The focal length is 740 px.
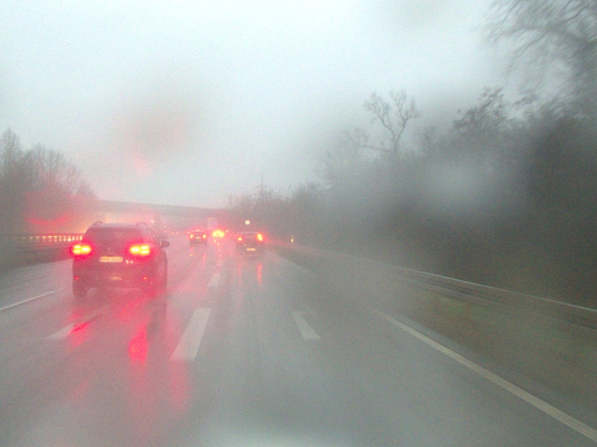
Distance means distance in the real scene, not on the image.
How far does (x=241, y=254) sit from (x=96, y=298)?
26680mm

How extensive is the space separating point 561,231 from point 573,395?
1518 mm

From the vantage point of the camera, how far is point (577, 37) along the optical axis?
22.6ft

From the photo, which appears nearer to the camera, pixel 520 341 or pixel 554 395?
pixel 554 395

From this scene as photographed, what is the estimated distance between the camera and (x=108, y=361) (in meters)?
14.9

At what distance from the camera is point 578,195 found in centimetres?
693

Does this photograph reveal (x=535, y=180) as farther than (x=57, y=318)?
No

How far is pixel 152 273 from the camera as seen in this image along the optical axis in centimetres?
1528

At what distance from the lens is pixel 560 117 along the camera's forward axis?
697 centimetres

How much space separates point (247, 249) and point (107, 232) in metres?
26.5

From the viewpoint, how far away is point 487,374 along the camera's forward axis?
824 centimetres

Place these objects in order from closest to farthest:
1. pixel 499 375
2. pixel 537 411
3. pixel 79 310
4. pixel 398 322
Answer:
pixel 537 411 < pixel 499 375 < pixel 398 322 < pixel 79 310

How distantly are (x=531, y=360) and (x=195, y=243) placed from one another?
6331 centimetres

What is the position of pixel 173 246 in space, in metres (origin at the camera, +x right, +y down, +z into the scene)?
(-2.60, 0.45, 15.35)

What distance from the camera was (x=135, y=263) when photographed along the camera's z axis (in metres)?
15.1

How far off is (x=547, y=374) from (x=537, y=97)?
3.04m

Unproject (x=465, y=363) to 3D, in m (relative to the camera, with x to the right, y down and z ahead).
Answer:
(2.03, 1.63, 9.06)

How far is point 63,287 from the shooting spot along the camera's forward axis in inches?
590

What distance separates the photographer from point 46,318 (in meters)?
14.9

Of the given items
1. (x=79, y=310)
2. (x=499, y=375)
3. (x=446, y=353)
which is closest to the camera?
(x=499, y=375)

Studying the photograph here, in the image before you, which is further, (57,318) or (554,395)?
(57,318)

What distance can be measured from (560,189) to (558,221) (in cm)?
29

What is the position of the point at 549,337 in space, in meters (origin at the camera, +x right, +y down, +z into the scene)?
(3.96, 1.72, 11.82)
